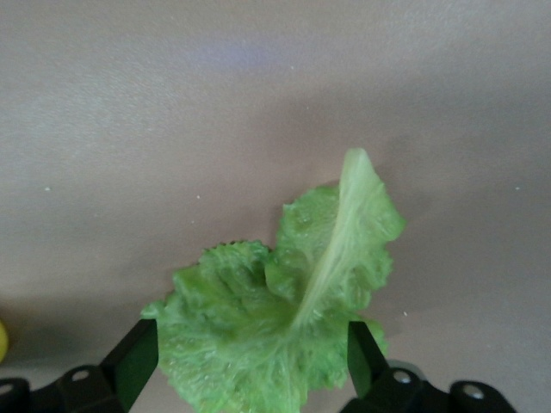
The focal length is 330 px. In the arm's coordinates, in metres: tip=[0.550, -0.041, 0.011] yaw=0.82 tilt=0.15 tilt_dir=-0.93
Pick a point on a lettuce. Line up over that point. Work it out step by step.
Lettuce: at (284, 318)
Where the gripper would land: (255, 329)
Gap right in the picture ≈ 0.014 m
Gap up in the picture ≈ 0.008 m
Picture right, in the arm's axes = (cos(yaw), sin(yaw)) = (cos(0.82), sin(0.82)) = (0.682, 0.731)
Picture up, in the arm's axes = (-sin(yaw), cos(yaw)) = (-0.731, 0.682)
Move = gap right × picture right + gap up × picture up = 0.014 × (0.682, 0.731) + 0.008 × (-0.731, 0.682) = (0.004, 0.016) m
New position = tip + move = (0.550, -0.041) + (0.004, 0.016) = (0.554, -0.025) m
Length of the move = √(0.004² + 0.016²) = 0.016 m
Lined up already (within 0.02 m)? 0.016 < 0.02, so yes
